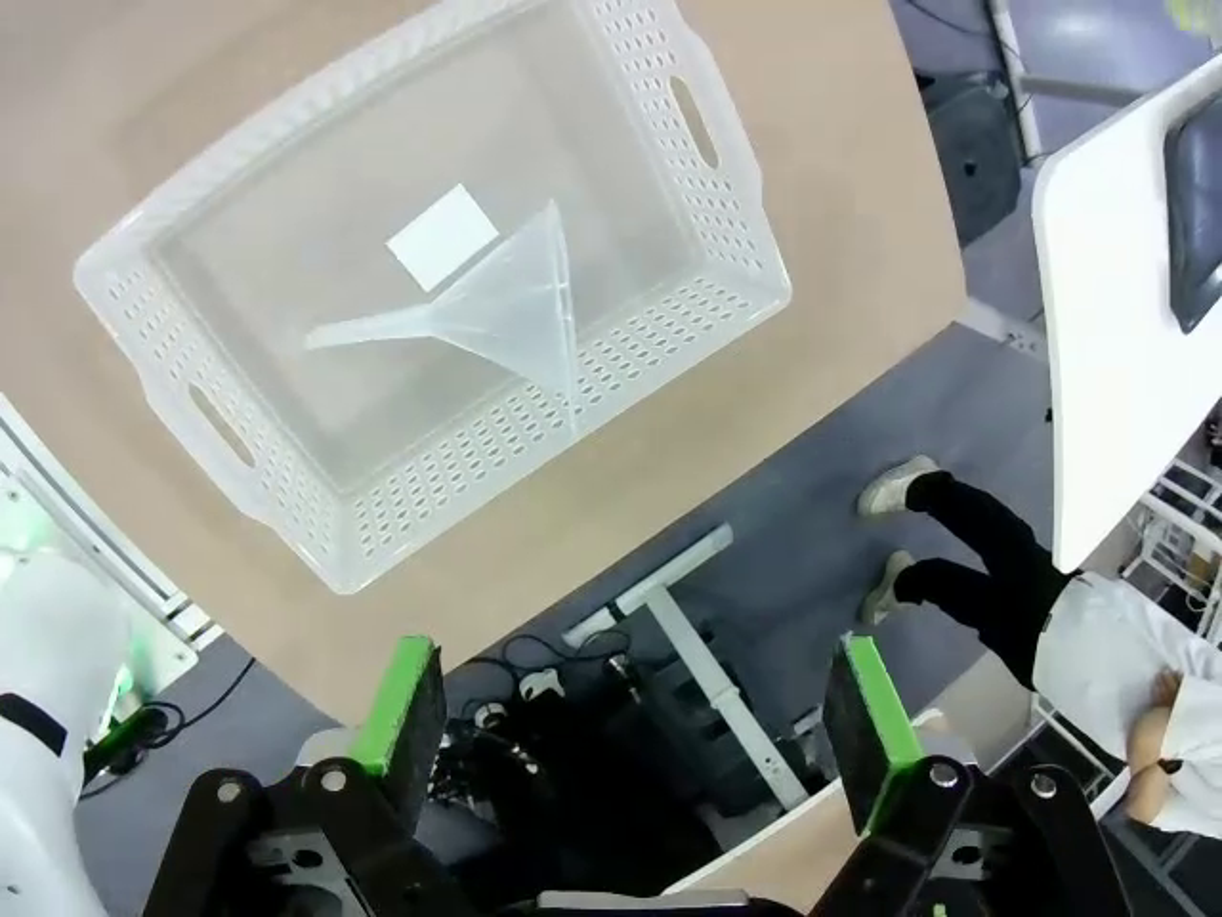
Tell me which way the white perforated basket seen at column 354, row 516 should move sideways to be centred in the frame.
Right.
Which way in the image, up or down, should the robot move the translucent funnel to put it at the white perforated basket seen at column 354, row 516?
Down.
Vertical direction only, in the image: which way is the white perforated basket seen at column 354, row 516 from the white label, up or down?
Down.
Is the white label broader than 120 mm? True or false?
False.
